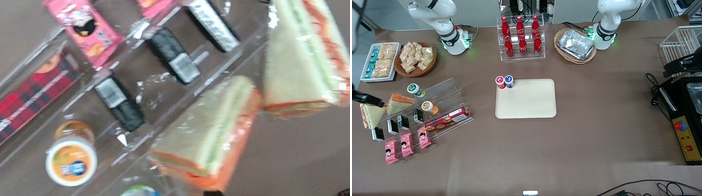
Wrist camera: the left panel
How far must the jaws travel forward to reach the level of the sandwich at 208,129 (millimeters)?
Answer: 214 millimeters
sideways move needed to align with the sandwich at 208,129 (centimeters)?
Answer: Right: 9.6 centimeters
